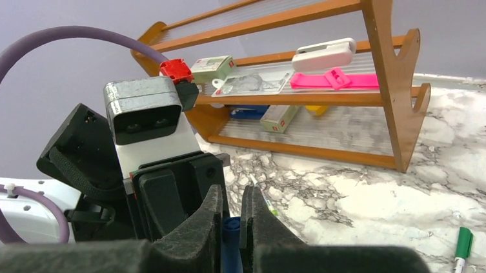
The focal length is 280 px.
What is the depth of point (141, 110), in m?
0.160
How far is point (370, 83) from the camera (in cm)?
38.7
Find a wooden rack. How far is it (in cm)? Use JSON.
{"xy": [403, 99], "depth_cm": 38.4}
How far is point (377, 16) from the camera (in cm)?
27.9
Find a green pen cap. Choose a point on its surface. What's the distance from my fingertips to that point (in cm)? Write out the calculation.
Where the fingertips would meet: pixel (237, 191), depth ≈ 14.9 cm
Green pen cap: pixel (466, 235), depth ≈ 35.2 cm
Ahead = object depth - fingertip depth = 35.2 - 14.9 = 20.3 cm
Right of the fingertips ≈ 28.1 cm
Down from the fingertips ≈ 8.2 cm
Straight-line distance = sqrt(ahead^2 + right^2 + down^2) = sqrt(20.3^2 + 28.1^2 + 8.2^2) = 35.6 cm
